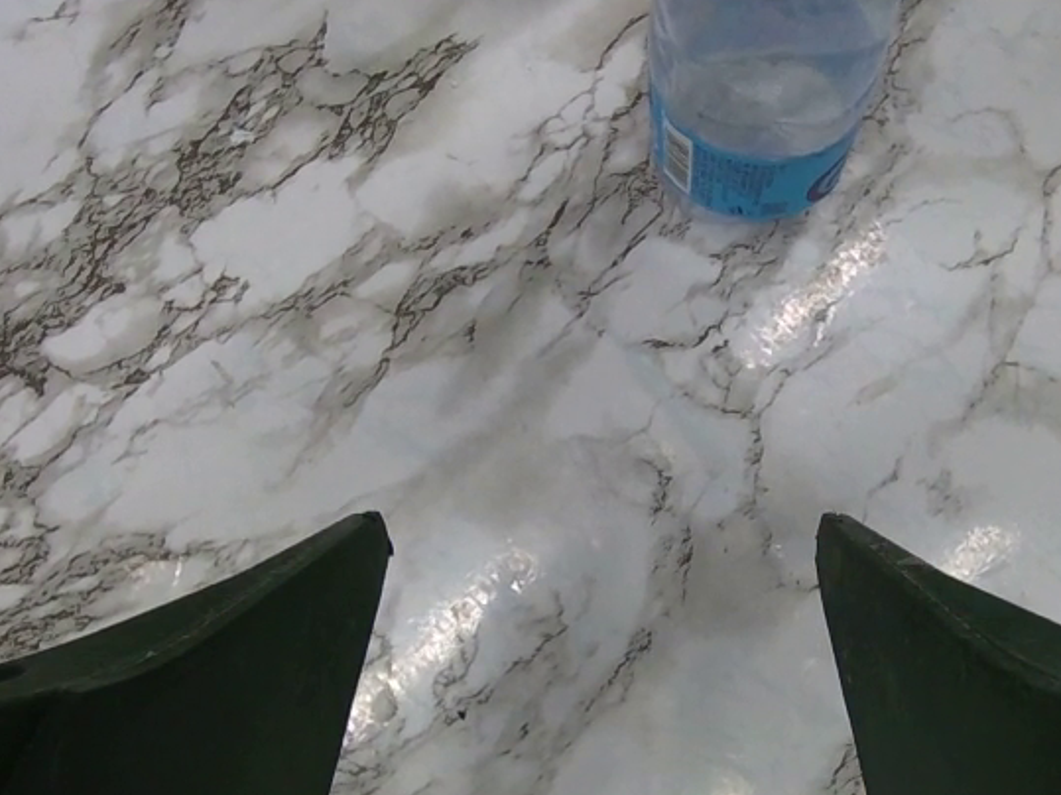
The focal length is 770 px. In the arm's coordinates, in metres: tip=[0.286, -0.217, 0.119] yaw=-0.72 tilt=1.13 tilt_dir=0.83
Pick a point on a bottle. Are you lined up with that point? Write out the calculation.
Bottle: at (768, 44)
Where the gripper would land if lowered vertically: (604, 574)
Gap right in the image ≈ 0.038 m
Gap up in the image ≈ 0.111 m
Image right, in the arm's axes = (cos(yaw), sin(yaw)) = (cos(-0.72), sin(-0.72)) = (0.752, -0.659)
Image up, in the arm's axes = (-sin(yaw), cos(yaw)) = (0.659, 0.752)
Move = gap right × image right + gap up × image up = 0.038 × (0.752, -0.659) + 0.111 × (0.659, 0.752) = (0.102, 0.058) m
Goal = tip + move = (0.286, -0.217) + (0.102, 0.058) = (0.388, -0.159) m
Distance to move = √(0.102² + 0.058²) = 0.117 m
Lined up (within 0.02 m)? 0.117 ≥ 0.02, so no
